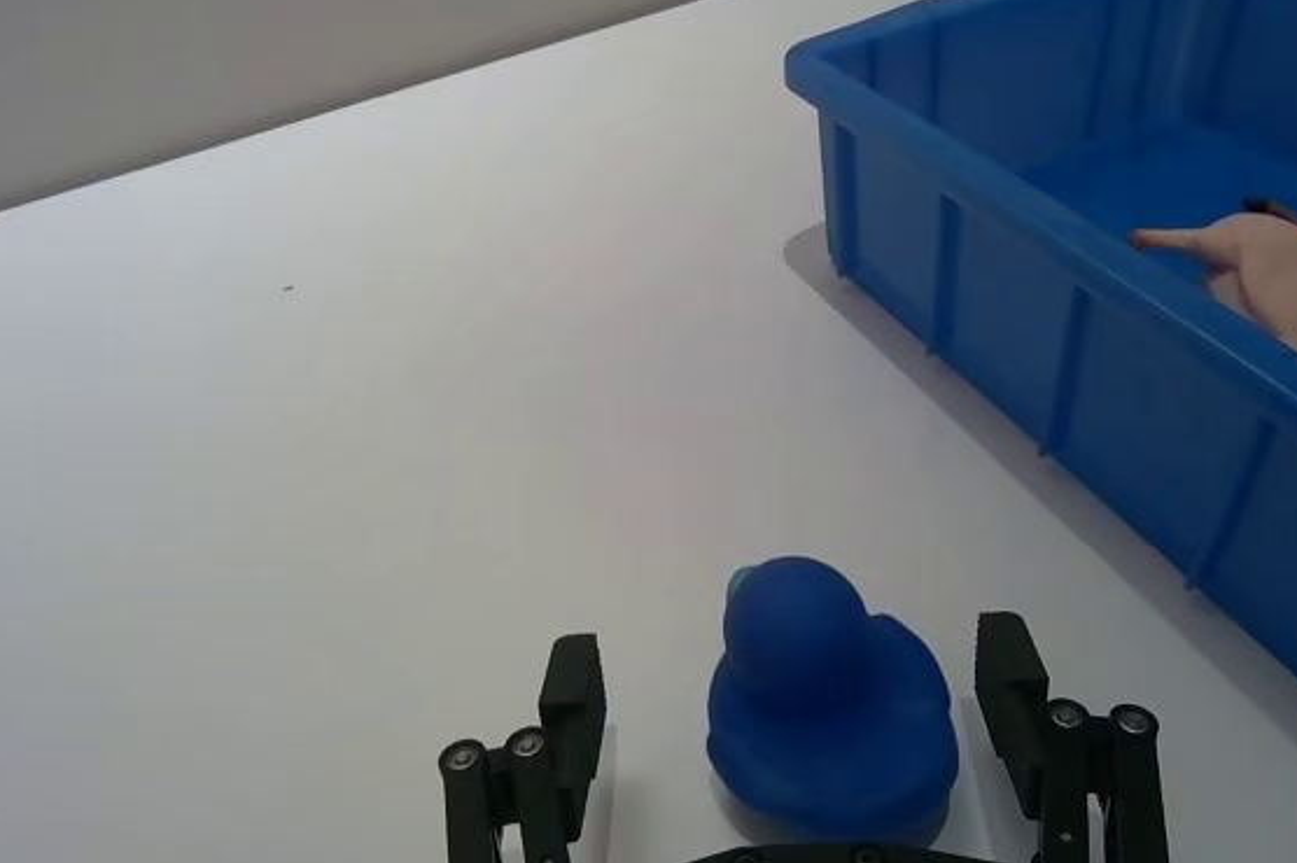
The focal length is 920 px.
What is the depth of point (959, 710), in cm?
18.8
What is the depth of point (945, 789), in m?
0.159
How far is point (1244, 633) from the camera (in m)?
0.193
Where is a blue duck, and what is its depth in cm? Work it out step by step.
Pixel: (826, 712)
Edges: (710, 696), (950, 703)
Size in pixels = sqrt((950 - 710)^2 + (703 - 696)^2) = 240 px
True size ≈ 4.4 cm
Distance = focal length * true size / size in pixels = 920 * 4.4 / 240 = 16.9 cm
